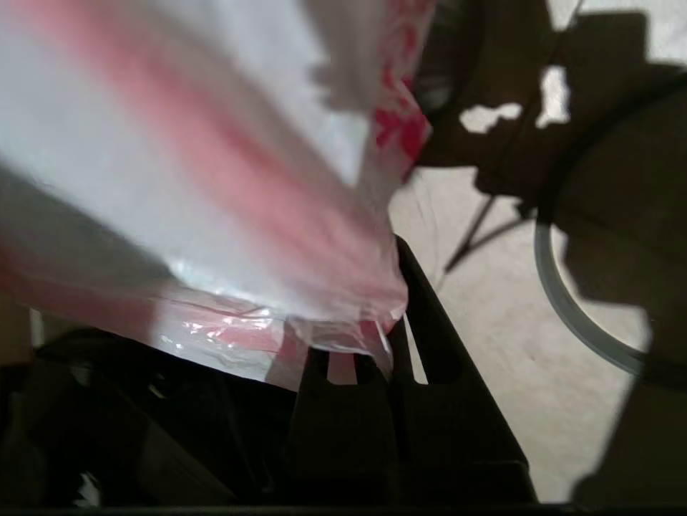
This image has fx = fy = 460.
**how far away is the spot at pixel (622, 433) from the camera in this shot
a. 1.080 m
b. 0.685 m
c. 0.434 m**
c. 0.434 m

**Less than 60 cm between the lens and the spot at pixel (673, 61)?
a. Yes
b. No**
a. Yes

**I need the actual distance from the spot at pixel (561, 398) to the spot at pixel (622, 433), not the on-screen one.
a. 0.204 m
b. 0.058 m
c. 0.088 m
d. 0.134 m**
b. 0.058 m

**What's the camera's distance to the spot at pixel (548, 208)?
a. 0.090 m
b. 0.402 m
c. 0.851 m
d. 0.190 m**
b. 0.402 m

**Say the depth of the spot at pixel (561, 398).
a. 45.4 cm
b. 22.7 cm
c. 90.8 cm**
a. 45.4 cm

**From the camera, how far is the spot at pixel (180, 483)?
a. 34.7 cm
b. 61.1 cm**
a. 34.7 cm

